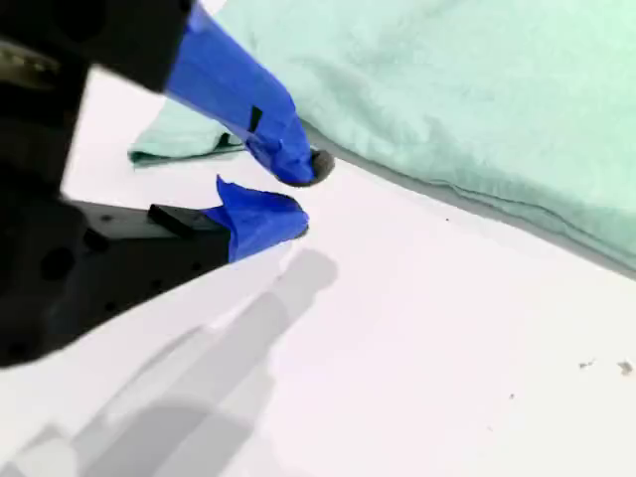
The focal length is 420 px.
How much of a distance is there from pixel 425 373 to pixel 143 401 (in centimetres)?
9.3

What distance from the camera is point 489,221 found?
0.166 meters

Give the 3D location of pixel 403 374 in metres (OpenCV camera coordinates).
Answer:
(0.020, 0.049, 0.133)

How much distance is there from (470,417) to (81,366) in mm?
135

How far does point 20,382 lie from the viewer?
0.525 feet

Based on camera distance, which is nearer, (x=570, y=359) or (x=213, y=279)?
(x=570, y=359)

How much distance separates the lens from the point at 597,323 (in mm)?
130

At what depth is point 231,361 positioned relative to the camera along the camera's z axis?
148 mm

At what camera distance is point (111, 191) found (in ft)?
0.760

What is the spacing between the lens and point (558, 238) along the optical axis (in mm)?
153

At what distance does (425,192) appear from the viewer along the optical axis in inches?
7.22

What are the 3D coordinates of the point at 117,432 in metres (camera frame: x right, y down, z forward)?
(-0.071, 0.071, 0.140)

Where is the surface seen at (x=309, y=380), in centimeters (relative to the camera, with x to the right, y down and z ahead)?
(-1.0, 5.3, 13.8)

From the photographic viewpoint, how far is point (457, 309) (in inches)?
5.66

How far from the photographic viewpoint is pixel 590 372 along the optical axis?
0.121m

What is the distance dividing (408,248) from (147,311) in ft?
0.345

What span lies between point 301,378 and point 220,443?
0.030m

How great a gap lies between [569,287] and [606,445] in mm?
49

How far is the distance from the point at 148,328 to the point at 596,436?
0.484 ft
